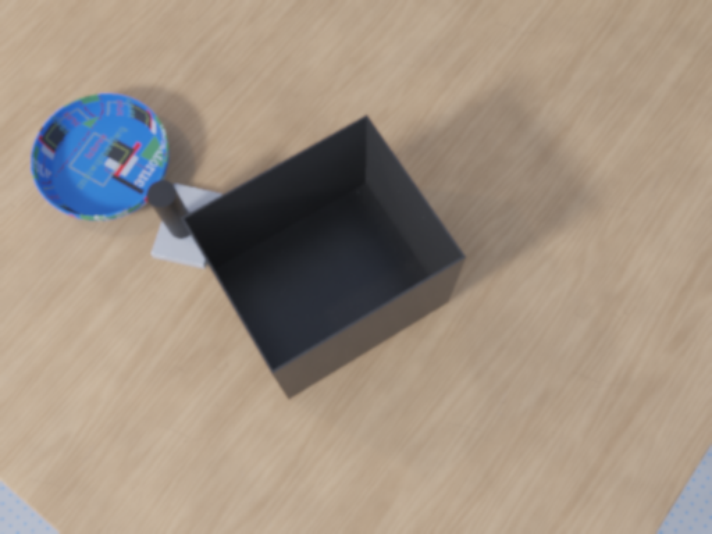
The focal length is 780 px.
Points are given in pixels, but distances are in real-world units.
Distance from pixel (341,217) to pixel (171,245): 13cm
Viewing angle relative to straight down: 18°
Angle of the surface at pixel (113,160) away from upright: 90°
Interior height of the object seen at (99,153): 2cm
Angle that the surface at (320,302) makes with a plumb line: 90°
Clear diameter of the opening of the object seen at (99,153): 10cm
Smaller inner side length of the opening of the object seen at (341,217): 11cm
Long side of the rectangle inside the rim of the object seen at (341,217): 14cm
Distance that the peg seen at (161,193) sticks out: 6cm
